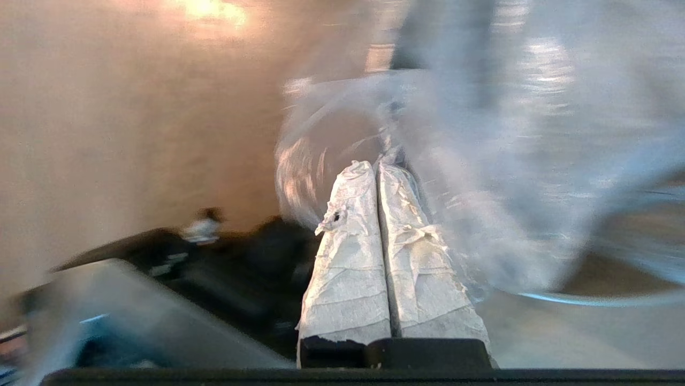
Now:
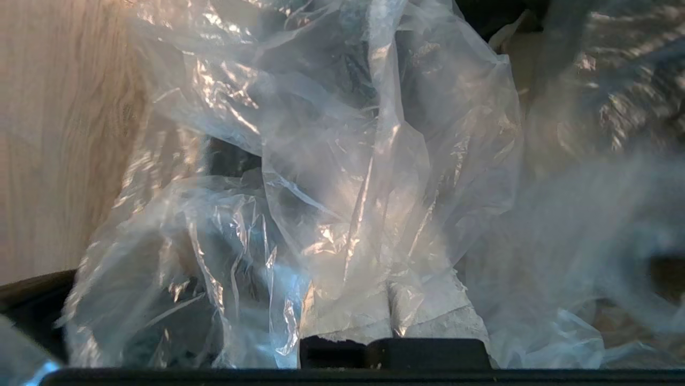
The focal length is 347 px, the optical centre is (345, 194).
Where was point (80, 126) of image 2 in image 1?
[128, 105]
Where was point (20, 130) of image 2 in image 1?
[68, 113]
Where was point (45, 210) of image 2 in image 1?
[96, 190]
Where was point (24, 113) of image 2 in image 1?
[71, 97]
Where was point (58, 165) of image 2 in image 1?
[107, 145]
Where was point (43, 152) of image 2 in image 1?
[92, 133]
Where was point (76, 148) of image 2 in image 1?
[125, 127]
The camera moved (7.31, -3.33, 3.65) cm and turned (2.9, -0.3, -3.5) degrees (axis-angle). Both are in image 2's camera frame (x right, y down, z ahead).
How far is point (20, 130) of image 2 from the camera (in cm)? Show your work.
In image 1: (68, 113)
Lens distortion: small
With the camera's turn undone = (68, 113) rotated by (-2.9, 0.3, 3.5) degrees = (79, 115)
Disparity in x = 79 - 20 = 59 px
Pixels from centre = 79 - 345 = -266 px
Depth = (focal length * move right - pixels from centre * move ahead) / disparity = (347 * 7.31 - (-266) * 3.65) / 59 = (2536.57 - (-970.9)) / 59 = 3507.47 / 59 = 59.4 cm
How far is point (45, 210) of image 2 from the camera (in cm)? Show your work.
In image 1: (96, 190)
Lens distortion: small
With the camera's turn undone = (96, 190) rotated by (-2.9, 0.3, 3.5) degrees = (99, 192)
Disparity in x = 99 - 45 = 54 px
Pixels from centre = 99 - 345 = -246 px
Depth = (focal length * move right - pixels from centre * move ahead) / disparity = (347 * 7.31 - (-246) * 3.65) / 54 = (2536.57 - (-897.9)) / 54 = 3434.47 / 54 = 63.6 cm
